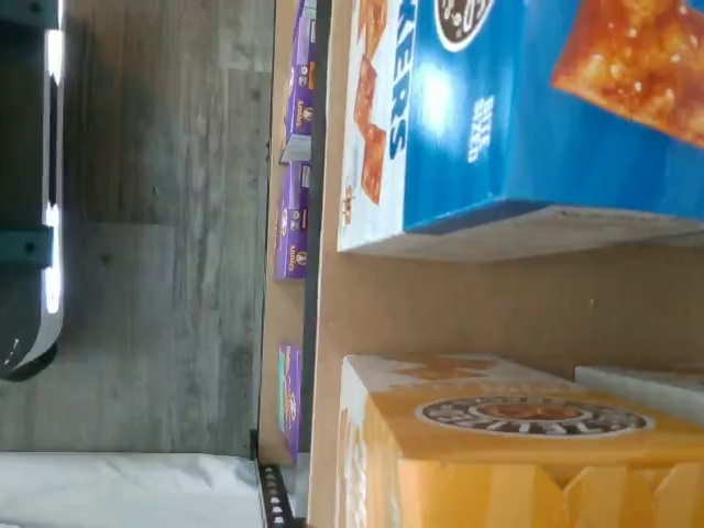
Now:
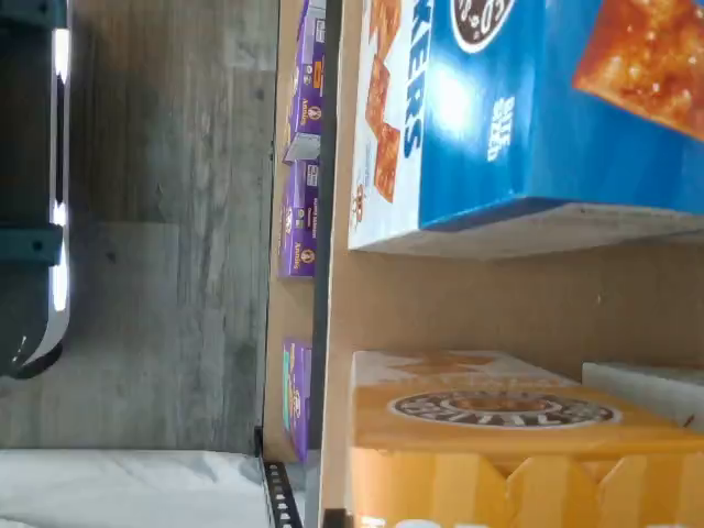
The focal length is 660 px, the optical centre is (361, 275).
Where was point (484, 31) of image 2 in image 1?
[466, 29]
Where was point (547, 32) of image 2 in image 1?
[526, 29]
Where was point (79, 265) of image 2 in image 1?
[73, 267]
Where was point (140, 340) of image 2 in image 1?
[135, 342]
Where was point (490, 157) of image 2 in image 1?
[470, 158]
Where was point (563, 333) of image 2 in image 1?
[556, 337]
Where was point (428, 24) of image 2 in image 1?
[412, 23]
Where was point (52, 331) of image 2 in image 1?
[45, 334]
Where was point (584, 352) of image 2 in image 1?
[577, 356]
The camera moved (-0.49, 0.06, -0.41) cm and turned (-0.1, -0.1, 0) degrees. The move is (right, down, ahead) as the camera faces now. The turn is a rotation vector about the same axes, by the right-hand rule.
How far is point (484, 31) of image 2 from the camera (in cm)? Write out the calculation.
In image 1: (466, 29)
Lens distortion: small
With the camera's turn undone = (466, 29) rotated by (0.1, 0.1, 0) degrees = (467, 28)
Disparity in x = 467 - 484 = -17 px
Pixels from centre = 467 - 361 = 106 px
Depth = (focal length · move right - pixels from centre · move ahead) / disparity = (660 · (-0.49) - 106 · (-0.41)) / (-17) = (-323.4 - (-43.46)) / (-17) = -279.94 / (-17) = 16.5 cm
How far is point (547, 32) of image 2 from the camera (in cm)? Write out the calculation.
In image 1: (526, 29)
Lens distortion: small
With the camera's turn undone = (526, 29) rotated by (0.1, 0.1, 0) degrees = (527, 28)
Disparity in x = 527 - 547 = -20 px
Pixels from centre = 527 - 361 = 166 px
Depth = (focal length · move right - pixels from centre · move ahead) / disparity = (660 · (-0.49) - 166 · (-0.41)) / (-20) = (-323.4 - (-68.06)) / (-20) = -255.34 / (-20) = 12.8 cm
